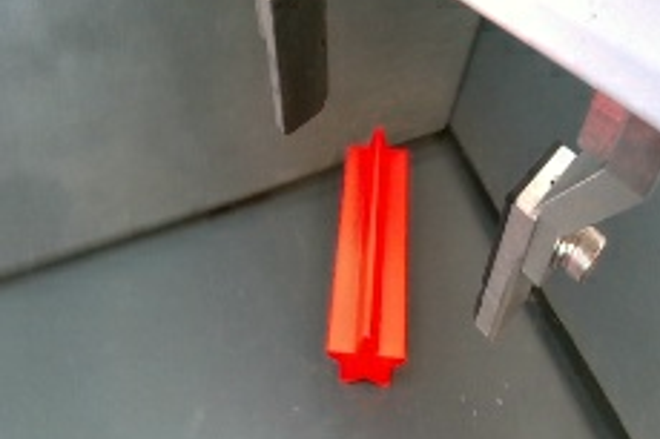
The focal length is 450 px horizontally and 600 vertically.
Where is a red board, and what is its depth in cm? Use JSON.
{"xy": [365, 337], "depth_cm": 18.9}
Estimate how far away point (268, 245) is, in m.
0.249
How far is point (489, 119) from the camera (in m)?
0.264
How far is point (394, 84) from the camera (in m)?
0.268
